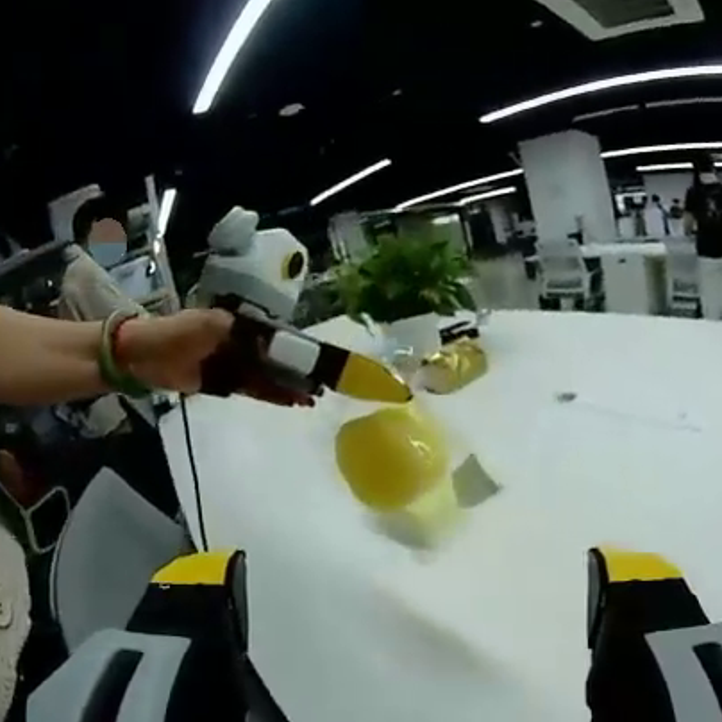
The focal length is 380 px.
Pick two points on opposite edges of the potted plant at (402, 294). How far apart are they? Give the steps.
True size ≈ 26.4 cm
Opposite edges: (377, 322), (449, 245)
Apparent size = √((449 - 377)² + (322 - 245)²) = 105 px
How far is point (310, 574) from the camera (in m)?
0.369
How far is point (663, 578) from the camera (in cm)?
7.4
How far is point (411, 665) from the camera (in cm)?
24.8
